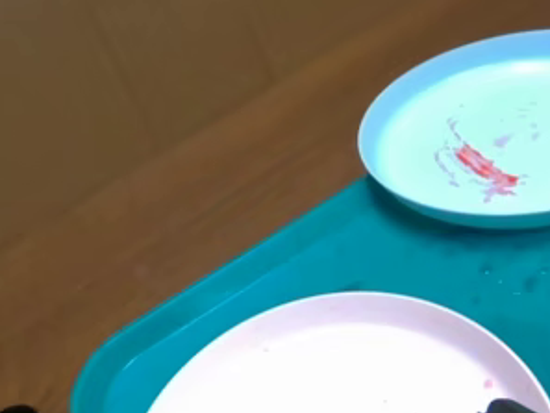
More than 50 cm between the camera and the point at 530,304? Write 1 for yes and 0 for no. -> 0
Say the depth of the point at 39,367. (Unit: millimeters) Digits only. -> 409
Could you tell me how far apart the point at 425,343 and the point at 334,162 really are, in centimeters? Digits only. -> 22.0
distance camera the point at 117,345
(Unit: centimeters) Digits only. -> 37.4
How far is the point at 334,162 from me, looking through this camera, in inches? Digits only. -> 19.4
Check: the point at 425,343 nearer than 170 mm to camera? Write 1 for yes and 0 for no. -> 0
